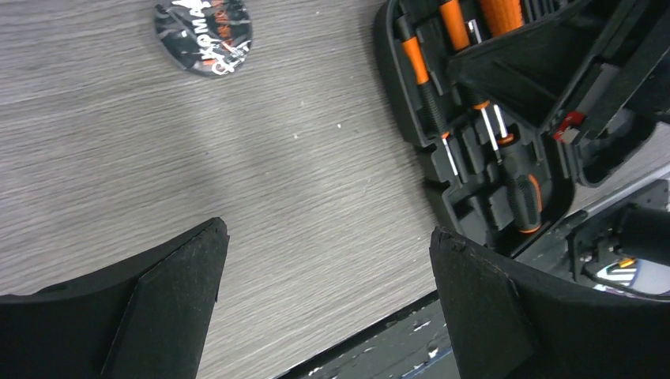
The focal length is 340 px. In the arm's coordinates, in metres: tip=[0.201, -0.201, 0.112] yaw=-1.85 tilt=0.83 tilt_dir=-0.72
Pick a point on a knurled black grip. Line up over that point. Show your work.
Knurled black grip: at (436, 118)
Where the gripper would land: (268, 198)
Error right in the image ≈ 0.122 m
Error up in the image ≈ 0.057 m
Image right, in the arm's axes = (cos(yaw), sin(yaw)) = (cos(-1.85), sin(-1.85)) = (-0.276, -0.961)
Image up, in the arm's axes = (-sin(yaw), cos(yaw)) = (0.961, -0.276)
Move = error right × image right + error up × image up = 0.122 × (-0.276, -0.961) + 0.057 × (0.961, -0.276) = (0.021, -0.133) m
Goal = tip + move = (0.201, -0.201) + (0.021, -0.133) = (0.222, -0.334) m
Length of the move = √(0.021² + (-0.133)²) = 0.135 m
Lined up before the move (within 0.02 m)? 0.135 ≥ 0.02, so no
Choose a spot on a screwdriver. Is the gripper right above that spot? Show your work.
Screwdriver: at (410, 41)
Where the gripper would land: (268, 198)
Error right in the image ≈ 0.096 m
Error up in the image ≈ 0.110 m
Image right, in the arm's axes = (cos(yaw), sin(yaw)) = (cos(-1.85), sin(-1.85)) = (-0.276, -0.961)
Image up, in the arm's axes = (-sin(yaw), cos(yaw)) = (0.961, -0.276)
Move = error right × image right + error up × image up = 0.096 × (-0.276, -0.961) + 0.110 × (0.961, -0.276) = (0.079, -0.123) m
Goal = tip + move = (0.201, -0.201) + (0.079, -0.123) = (0.280, -0.324) m
Length of the move = √(0.079² + (-0.123)²) = 0.146 m
Lined up (within 0.02 m)? 0.146 ≥ 0.02, so no
